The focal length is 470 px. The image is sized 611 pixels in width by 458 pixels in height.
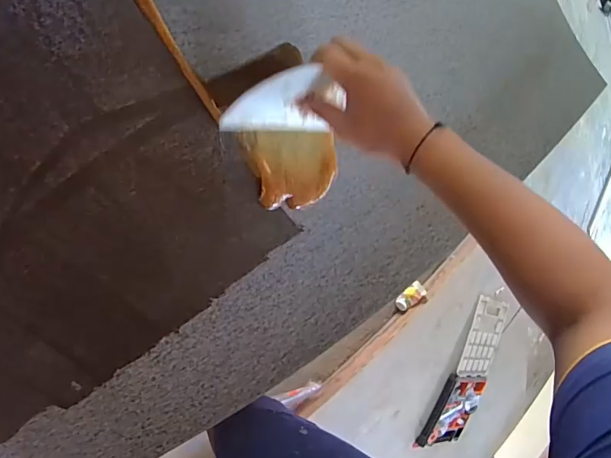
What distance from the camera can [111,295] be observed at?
422 millimetres

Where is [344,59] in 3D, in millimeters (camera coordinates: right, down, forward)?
(38, -140, 380)

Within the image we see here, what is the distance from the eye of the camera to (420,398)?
1621mm

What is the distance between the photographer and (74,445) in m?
0.425

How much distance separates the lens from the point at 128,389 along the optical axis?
0.451 metres

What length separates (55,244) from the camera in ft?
1.241

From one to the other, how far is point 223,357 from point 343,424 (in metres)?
1.065

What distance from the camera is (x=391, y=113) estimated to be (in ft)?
1.267

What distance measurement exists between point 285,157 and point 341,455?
35.6 cm

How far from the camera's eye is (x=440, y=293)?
5.072 feet

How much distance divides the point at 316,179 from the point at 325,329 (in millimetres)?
179

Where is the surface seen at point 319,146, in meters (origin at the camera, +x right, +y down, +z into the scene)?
(0.017, -0.092, 0.529)

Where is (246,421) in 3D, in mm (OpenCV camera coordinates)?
(-66, 255, 585)

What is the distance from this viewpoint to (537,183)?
6.537 feet

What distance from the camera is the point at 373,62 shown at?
15.39 inches
